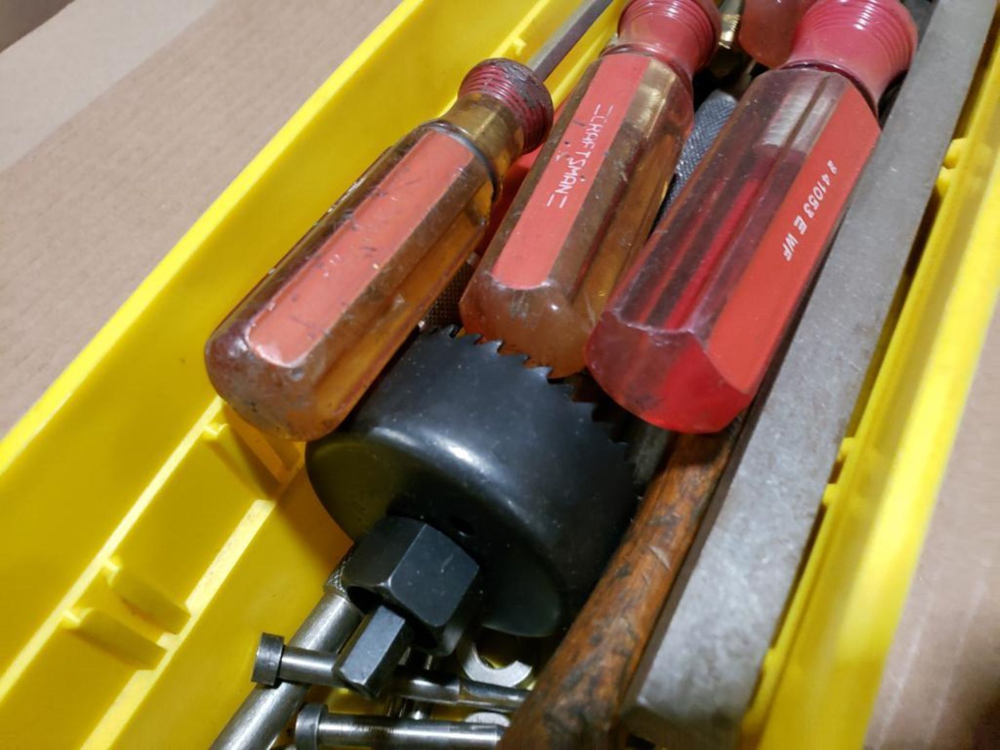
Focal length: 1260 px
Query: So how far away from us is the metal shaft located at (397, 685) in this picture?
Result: 11.8 inches
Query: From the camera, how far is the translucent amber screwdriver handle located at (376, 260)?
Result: 10.6 inches
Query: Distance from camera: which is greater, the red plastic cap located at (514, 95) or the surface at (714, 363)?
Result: The red plastic cap located at (514, 95)
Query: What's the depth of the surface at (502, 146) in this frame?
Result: 11.7 inches
